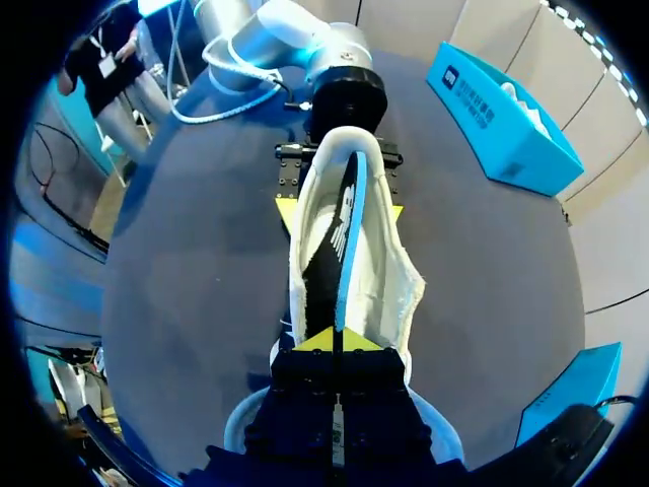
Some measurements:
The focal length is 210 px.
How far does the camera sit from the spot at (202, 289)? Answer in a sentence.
It's roughly 19.4 cm from the lens.
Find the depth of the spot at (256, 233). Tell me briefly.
22.1 cm.
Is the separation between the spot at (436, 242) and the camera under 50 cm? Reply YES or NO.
YES.
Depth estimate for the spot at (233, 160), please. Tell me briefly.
25.3 cm or so.
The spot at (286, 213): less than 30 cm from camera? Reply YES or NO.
YES.
